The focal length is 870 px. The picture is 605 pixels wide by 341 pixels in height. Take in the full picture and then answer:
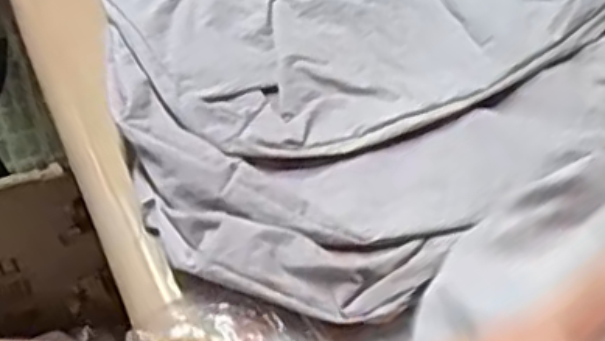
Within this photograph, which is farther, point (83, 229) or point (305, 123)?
point (83, 229)

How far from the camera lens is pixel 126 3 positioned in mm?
656

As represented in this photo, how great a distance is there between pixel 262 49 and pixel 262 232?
0.179m

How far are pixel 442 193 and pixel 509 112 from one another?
0.079 metres

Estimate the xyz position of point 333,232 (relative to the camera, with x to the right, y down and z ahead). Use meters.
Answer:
(0.019, 0.037, 0.526)

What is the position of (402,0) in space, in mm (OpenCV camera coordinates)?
(79, -134, 677)

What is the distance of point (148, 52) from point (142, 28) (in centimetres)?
2.5

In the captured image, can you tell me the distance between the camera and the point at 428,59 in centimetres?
63.5

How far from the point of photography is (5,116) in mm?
1850

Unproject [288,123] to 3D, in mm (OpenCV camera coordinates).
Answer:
(-9, -33, 608)

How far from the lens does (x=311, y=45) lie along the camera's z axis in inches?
25.51

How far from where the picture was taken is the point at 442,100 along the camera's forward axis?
607 millimetres

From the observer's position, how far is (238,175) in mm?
540

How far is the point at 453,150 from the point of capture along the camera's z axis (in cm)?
58.6

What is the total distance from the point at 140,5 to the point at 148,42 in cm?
3.9

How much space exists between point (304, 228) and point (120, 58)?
0.205m

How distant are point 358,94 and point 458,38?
8.9 centimetres

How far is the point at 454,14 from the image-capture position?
0.660 m

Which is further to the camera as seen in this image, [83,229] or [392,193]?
[83,229]

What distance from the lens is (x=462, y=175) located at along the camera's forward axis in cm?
57.5
